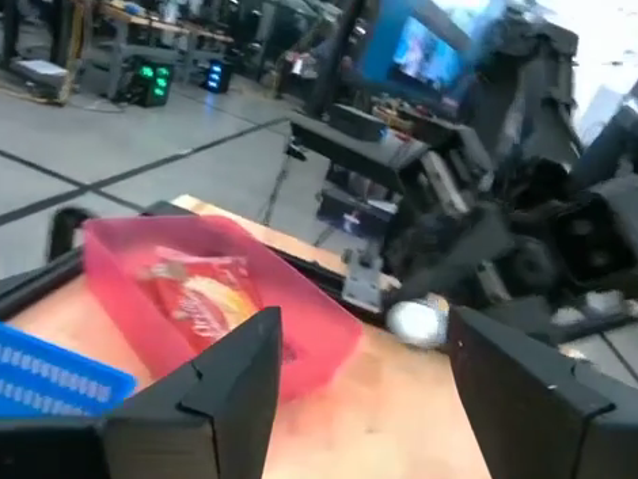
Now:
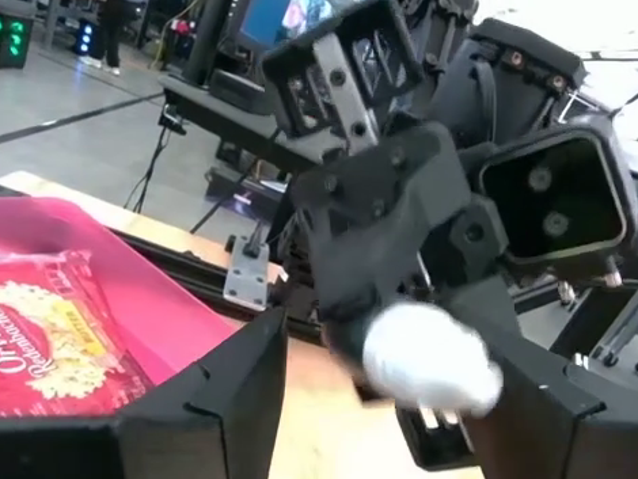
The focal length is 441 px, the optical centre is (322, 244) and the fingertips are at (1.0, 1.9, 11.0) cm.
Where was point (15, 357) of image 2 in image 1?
[206, 326]
